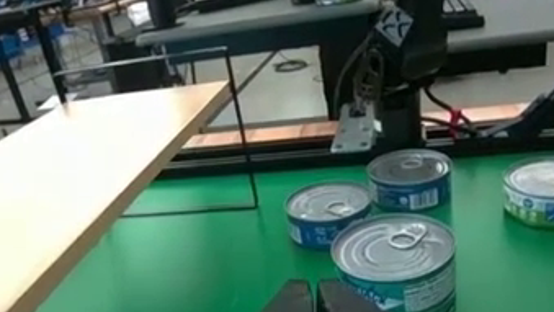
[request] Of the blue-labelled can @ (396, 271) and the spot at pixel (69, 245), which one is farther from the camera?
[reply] The blue-labelled can @ (396, 271).
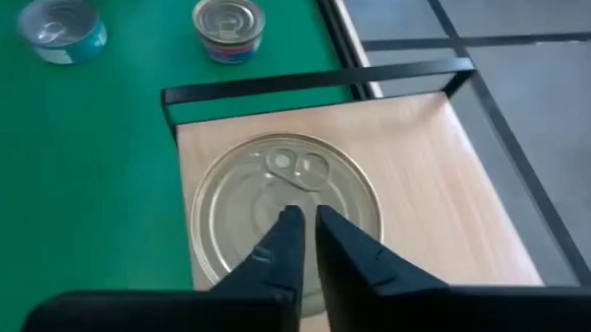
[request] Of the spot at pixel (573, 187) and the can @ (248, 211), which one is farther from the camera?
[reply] The spot at pixel (573, 187).
